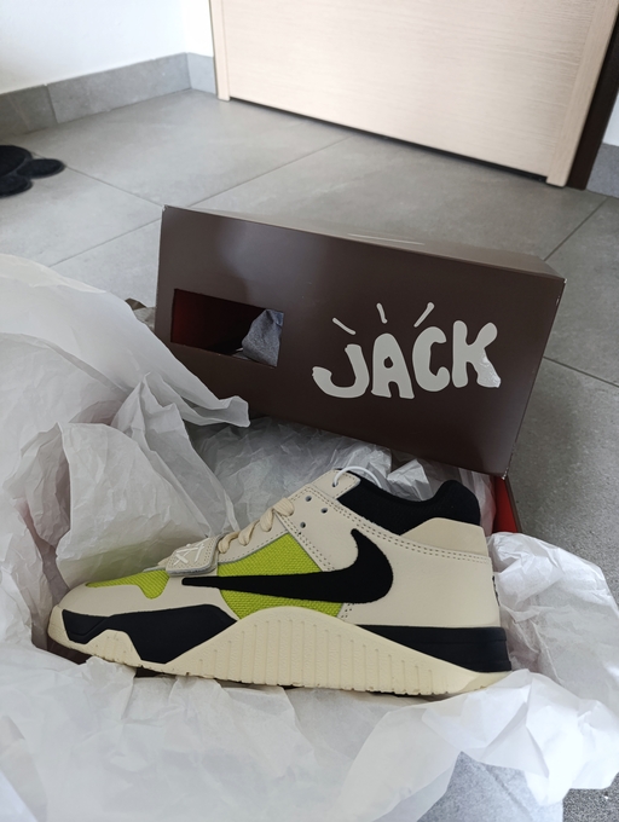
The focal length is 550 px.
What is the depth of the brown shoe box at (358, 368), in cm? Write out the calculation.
Edge pixels: (155, 320), (531, 394)
True size ≈ 38.7 cm
Size in the image = √((531 - 155)² + (394 - 320)²) = 383 px
Distance from the camera = focal length · true size / size in the image = 550 · 38.7 / 383 = 55.6 cm
